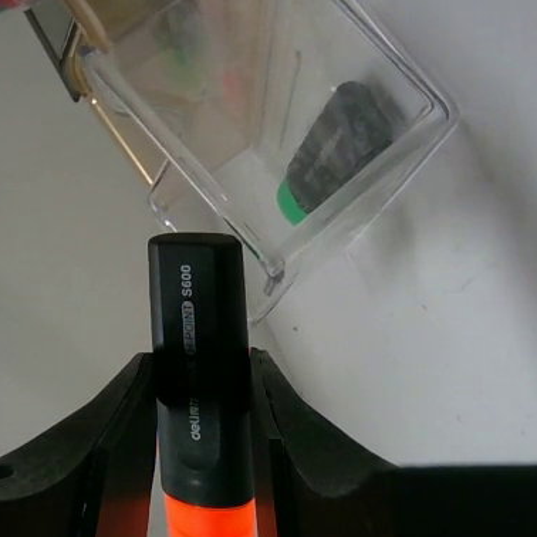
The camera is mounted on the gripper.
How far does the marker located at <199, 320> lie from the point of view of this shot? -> 13.8 cm
